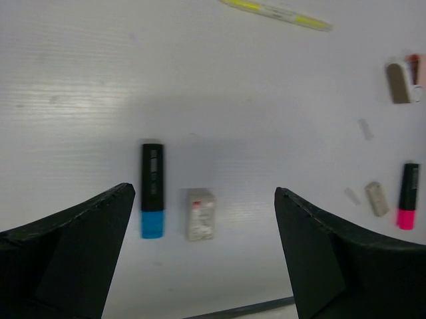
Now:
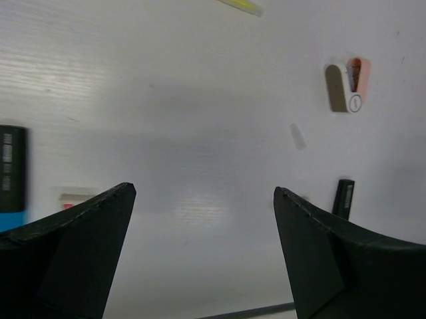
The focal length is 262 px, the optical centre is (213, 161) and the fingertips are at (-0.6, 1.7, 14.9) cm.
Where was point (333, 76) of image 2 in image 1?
[393, 73]
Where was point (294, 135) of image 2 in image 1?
[362, 128]
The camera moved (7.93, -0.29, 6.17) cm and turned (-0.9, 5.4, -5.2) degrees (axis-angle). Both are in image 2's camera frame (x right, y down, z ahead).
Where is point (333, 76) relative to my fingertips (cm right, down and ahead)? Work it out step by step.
Same point in image 1: (393, 73)
Lens distortion: too large to triangulate
Estimated depth: about 30.6 cm
Right of the camera: about 14.2 cm
Down from the camera: about -10.1 cm
From the fingertips = (right, down, depth) - fingertips = (14.2, -10.1, 30.6) - (-0.6, 1.7, 14.9) = (14.8, -11.8, 15.7) cm
Between the fingers? no
